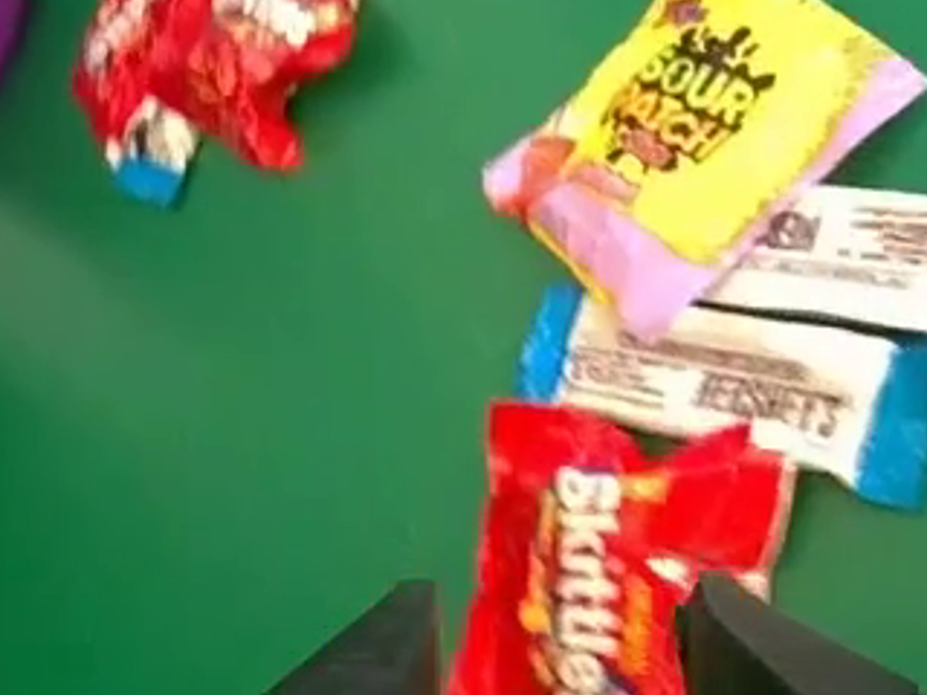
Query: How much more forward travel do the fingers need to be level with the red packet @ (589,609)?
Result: Approximately 3.3 in.
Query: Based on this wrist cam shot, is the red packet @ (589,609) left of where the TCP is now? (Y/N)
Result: N
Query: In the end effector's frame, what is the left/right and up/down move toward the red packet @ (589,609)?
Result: 0.5 in to the right and 1.9 in down.
